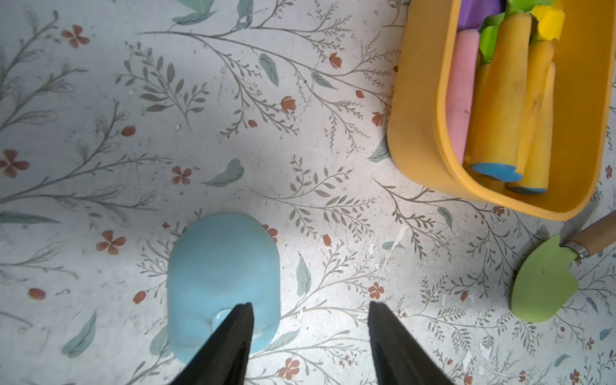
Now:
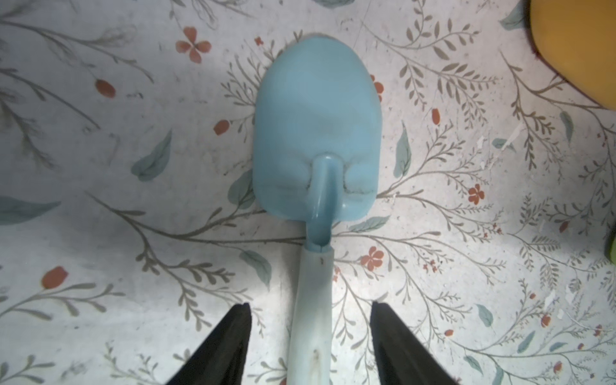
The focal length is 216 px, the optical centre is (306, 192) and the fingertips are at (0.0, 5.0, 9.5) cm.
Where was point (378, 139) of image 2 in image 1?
[274, 276]
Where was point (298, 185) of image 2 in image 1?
[200, 341]
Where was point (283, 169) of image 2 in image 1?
[188, 330]
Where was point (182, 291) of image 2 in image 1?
out of view
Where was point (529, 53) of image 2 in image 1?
[398, 173]
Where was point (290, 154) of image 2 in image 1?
[194, 318]
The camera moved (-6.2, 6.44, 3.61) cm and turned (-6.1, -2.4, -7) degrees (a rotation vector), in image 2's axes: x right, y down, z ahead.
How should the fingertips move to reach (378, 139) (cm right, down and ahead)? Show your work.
Match in image 1: (274, 276)
Lens distortion: small
Without the rotation = (274, 276) rotated by (6.1, 2.4, 7) degrees = (276, 246)
Shift in y = 246 - 139 = 107 px
Pixels from centre = 246 - 192 = 54 px
Depth = (focal length * move down - pixels from centre * move ahead) / shift = (216 * 6.44 - 54 * 3.61) / 107 = (1391.04 - 194.94) / 107 = 1196.1 / 107 = 11.2 cm
Right of the camera ≈ 3.7 cm
Down from the camera ≈ -2.6 cm
From the fingertips = (right, down, depth) - fingertips = (3.7, -2.6, 11.2) - (0.0, 5.0, 9.5) = (3.7, -7.6, 1.7) cm
Between the fingers? no
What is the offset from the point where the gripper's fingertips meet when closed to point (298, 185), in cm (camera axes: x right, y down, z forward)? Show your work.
Match in image 1: (200, 341)
Lens distortion: small, but non-square pixels can throw off triangulation
Estimated depth ≈ 10.6 cm
Right of the camera = (x - centre x) * depth / focal length = (298 - 306) * 10.6 / 216 = -0.4 cm
Down from the camera = (y - centre y) * depth / focal length = (185 - 192) * 10.6 / 216 = -0.3 cm
From the fingertips = (right, down, depth) - fingertips = (-0.4, -0.3, 10.6) - (0.0, 5.0, 9.5) = (-0.4, -5.3, 1.1) cm
Between the fingers? no
